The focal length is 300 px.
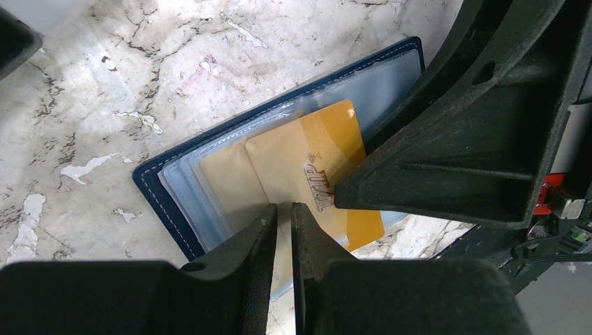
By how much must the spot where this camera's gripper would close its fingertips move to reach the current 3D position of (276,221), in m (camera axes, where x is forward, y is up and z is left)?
(-0.004, -0.006, 0.003)

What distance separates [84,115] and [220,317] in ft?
0.34

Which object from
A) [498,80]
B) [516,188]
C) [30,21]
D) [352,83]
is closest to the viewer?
[30,21]

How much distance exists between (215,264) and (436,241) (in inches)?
8.19

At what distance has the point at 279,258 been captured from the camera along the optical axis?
16.3 cm

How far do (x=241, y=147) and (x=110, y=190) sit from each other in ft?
0.19

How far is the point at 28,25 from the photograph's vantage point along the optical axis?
0.255ft

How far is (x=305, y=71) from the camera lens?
0.483 feet

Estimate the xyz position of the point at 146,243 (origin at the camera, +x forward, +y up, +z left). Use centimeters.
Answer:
(14.0, -3.4, 7.1)

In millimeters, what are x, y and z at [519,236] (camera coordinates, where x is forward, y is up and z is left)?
(282, -61, -208)

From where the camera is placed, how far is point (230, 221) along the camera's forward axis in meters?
0.14

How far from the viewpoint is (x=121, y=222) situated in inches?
5.23

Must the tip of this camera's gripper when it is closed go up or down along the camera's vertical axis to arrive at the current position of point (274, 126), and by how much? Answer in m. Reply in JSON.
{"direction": "up", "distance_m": 0.039}

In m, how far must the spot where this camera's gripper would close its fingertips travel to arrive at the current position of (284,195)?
0.007

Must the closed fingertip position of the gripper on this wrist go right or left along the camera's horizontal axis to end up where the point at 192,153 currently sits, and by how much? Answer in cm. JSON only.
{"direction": "left", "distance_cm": 3.9}

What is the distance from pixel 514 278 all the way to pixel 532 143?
25.9cm

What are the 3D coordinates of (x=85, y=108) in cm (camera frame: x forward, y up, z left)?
(11.5, 2.4, 8.2)

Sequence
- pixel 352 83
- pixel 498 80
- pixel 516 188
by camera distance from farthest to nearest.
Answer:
1. pixel 352 83
2. pixel 516 188
3. pixel 498 80

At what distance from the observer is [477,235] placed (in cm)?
25.8

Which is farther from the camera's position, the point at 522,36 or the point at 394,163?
the point at 394,163

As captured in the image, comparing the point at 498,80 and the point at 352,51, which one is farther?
the point at 352,51

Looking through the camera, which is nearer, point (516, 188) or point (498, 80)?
point (498, 80)

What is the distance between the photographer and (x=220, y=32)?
126mm

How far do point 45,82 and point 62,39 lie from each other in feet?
0.06

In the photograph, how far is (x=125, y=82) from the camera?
0.12m

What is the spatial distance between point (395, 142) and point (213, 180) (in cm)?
8.1

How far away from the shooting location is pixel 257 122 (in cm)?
13.9
